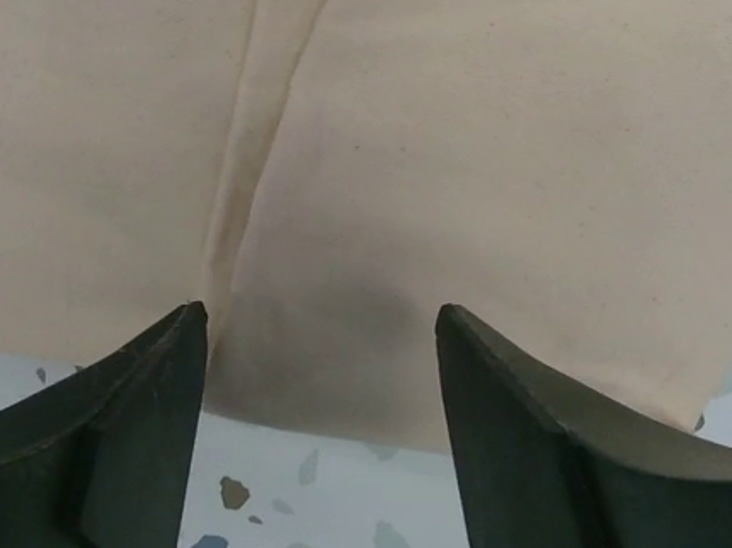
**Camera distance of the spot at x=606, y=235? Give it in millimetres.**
205 millimetres or so.

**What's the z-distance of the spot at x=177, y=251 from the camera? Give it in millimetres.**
The depth is 201 millimetres.

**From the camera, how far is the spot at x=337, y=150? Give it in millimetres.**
The spot at x=337, y=150 sits about 185 millimetres away.

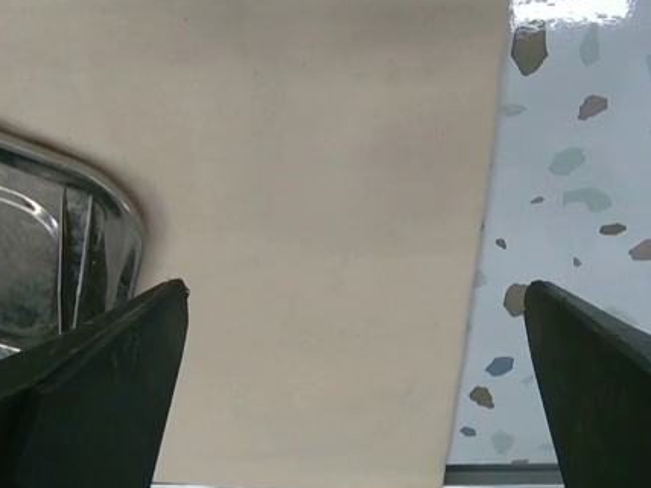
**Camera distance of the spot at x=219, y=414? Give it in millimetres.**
342 millimetres or so.

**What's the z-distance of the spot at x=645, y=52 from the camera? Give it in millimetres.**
The depth is 197 millimetres.

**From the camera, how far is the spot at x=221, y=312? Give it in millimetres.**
The spot at x=221, y=312 sits about 292 millimetres away.

